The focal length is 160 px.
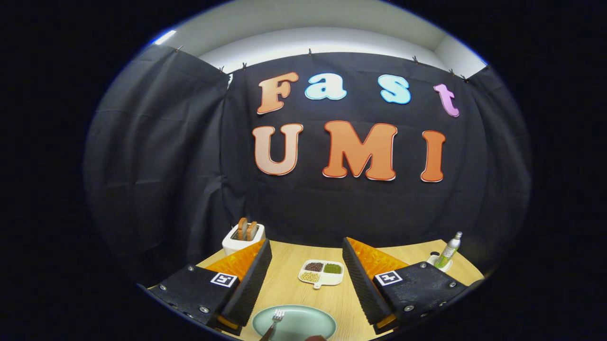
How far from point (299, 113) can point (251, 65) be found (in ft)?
2.301

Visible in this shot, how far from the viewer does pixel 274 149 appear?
83.1 cm

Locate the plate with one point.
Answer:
[294,323]

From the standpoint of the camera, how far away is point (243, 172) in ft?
3.036

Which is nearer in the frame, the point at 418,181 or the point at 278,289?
the point at 278,289

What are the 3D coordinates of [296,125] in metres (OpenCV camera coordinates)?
(-0.057, -0.310, 0.775)

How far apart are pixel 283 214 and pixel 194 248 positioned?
2.140ft

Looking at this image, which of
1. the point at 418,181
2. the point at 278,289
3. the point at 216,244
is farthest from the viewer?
the point at 216,244

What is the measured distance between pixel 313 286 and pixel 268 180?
66.3 cm

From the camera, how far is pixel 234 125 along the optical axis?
89.2 centimetres

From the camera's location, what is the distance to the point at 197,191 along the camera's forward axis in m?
0.746

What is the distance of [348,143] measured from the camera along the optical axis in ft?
2.339

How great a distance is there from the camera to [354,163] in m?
0.717

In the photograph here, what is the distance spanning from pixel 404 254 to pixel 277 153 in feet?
2.924

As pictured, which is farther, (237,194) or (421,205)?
(237,194)

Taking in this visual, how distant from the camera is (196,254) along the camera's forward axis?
0.663 meters

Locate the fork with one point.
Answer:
(275, 319)

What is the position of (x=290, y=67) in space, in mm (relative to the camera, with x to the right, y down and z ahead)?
(-109, -797, 753)

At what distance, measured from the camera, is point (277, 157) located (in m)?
0.833
